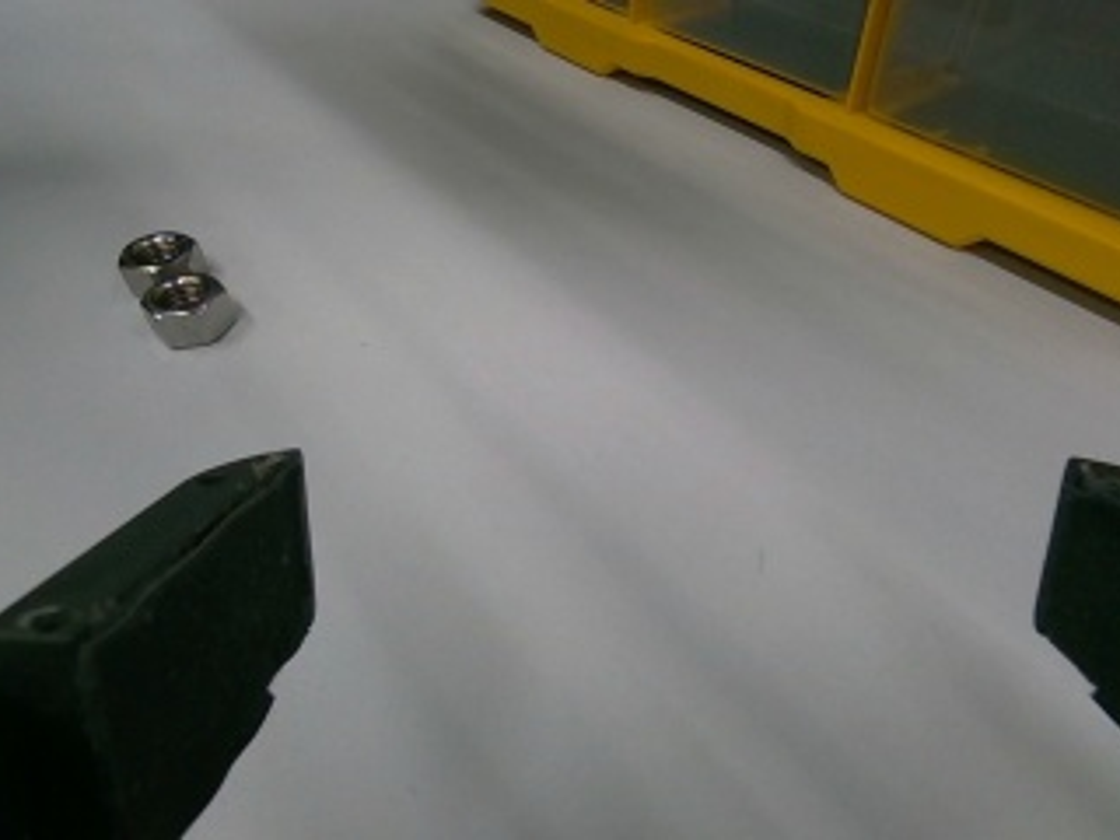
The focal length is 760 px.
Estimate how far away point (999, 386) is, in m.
0.209
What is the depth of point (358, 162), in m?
0.301
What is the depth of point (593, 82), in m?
0.359
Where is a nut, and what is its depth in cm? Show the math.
Position in the image: (187, 306)
Edges: (161, 280), (218, 337)
Size in the image = √((218 - 161)² + (337 - 280)²) = 81 px
Real size ≈ 2.2 cm
Distance = focal length × real size / size in the image = 760 × 2.2 / 81 = 20.6 cm
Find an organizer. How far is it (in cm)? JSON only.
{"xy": [1086, 131], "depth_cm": 22.4}
